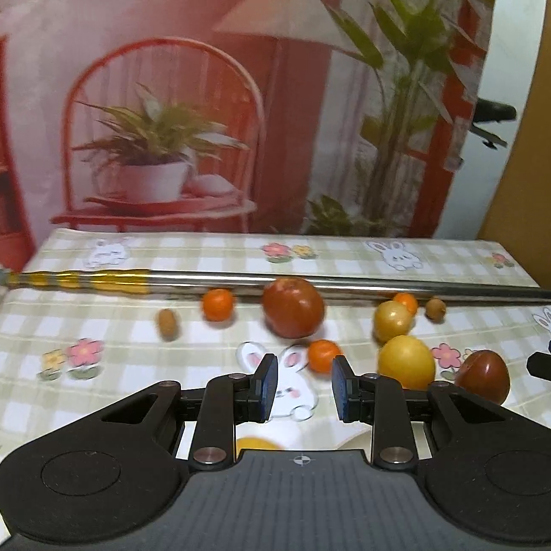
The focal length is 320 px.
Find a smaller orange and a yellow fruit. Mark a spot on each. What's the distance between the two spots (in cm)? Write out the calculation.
Smaller orange: at (218, 303), depth ≈ 32.2 cm
Yellow fruit: at (406, 360), depth ≈ 27.1 cm
Difference across the image ≈ 18.9 cm
Depth difference = 32.2 - 27.1 = 5.1 cm
Distance = √(difference across the image² + depth difference²) = √(18.9² + 5.1²) = 19.6 cm
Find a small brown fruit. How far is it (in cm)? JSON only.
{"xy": [166, 320], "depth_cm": 29.9}
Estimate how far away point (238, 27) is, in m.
0.401
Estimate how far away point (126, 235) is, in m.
0.455
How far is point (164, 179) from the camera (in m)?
0.554
